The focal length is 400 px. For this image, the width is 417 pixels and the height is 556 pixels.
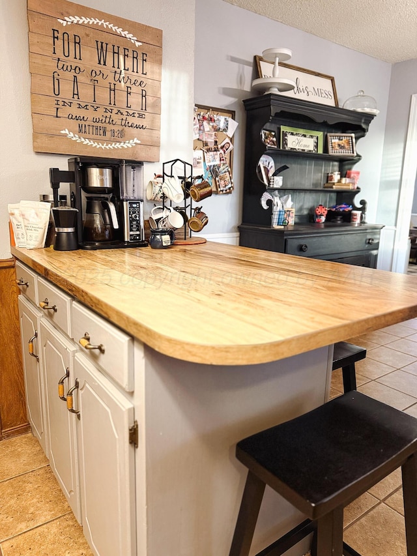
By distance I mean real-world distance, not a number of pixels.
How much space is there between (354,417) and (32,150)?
1.70m

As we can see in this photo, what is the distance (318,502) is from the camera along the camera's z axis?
2.53ft

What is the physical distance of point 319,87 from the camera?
3.49 m

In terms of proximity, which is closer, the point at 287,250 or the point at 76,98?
the point at 76,98

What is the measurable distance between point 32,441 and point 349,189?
3184 millimetres

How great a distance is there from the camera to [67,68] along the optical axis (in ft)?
5.97

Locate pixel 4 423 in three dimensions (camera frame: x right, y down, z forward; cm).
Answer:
(-101, 72, 198)

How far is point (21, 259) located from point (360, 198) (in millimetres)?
3524

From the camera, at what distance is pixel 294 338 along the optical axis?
0.72 metres

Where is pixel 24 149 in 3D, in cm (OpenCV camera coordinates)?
(-83, -58, 180)

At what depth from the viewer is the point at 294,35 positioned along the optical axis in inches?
129

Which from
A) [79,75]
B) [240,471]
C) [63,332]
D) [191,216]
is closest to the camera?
[240,471]

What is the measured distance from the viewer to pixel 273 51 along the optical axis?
111 inches

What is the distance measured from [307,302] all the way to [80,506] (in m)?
0.97

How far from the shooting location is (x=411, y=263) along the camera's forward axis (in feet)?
24.0

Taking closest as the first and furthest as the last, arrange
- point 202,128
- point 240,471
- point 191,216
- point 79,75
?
point 240,471 < point 79,75 < point 191,216 < point 202,128

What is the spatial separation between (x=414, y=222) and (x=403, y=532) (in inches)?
307

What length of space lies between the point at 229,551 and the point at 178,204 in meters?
1.73

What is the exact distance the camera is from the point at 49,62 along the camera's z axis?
1.77 m

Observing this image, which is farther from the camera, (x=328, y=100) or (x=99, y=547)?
(x=328, y=100)

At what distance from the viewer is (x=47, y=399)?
1534mm

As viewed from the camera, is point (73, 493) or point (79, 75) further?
point (79, 75)

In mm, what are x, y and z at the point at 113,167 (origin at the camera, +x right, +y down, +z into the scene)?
(-431, -500, 1819)
